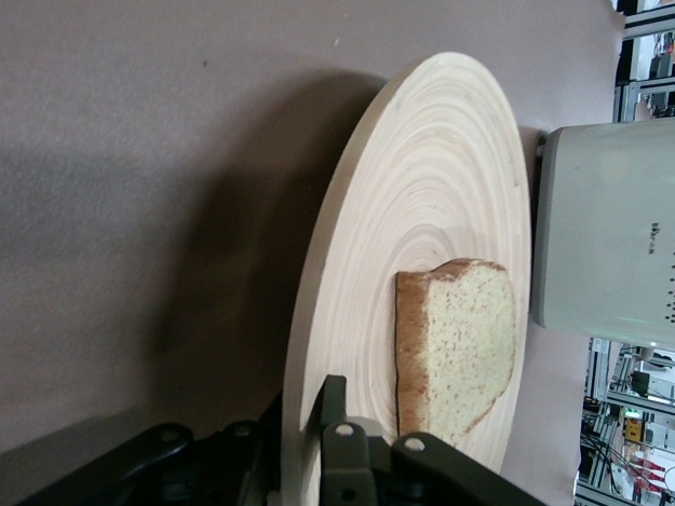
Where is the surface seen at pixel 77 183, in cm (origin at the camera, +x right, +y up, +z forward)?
(-7.1, 1.9, 11.4)

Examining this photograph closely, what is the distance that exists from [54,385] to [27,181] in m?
0.055

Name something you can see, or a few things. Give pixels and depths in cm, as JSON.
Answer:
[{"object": "toast", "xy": [459, 346], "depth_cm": 25.4}, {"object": "plate", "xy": [443, 178], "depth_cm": 24.9}]

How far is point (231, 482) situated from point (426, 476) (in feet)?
0.150

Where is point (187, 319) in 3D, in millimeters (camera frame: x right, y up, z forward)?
(-52, -23, 145)

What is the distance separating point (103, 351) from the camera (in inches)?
4.85

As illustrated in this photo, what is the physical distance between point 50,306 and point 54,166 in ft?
0.123

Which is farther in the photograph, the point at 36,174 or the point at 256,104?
the point at 256,104

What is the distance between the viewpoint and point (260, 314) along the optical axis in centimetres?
17.1

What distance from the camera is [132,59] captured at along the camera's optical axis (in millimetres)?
123

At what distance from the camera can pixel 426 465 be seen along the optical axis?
3.97 inches

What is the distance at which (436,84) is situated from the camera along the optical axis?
20.2cm

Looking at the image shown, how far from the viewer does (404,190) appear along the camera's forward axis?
22.0 cm

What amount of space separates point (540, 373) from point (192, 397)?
60.7 centimetres

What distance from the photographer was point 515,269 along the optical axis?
0.354 m

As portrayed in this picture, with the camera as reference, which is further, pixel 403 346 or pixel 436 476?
pixel 403 346

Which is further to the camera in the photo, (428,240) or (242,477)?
(428,240)

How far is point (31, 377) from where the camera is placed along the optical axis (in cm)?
10.9
